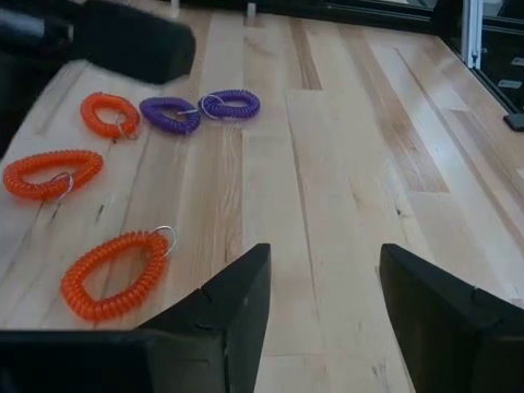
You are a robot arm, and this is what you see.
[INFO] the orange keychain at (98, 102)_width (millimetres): 47
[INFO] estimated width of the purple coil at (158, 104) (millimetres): 47
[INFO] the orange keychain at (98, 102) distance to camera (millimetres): 311
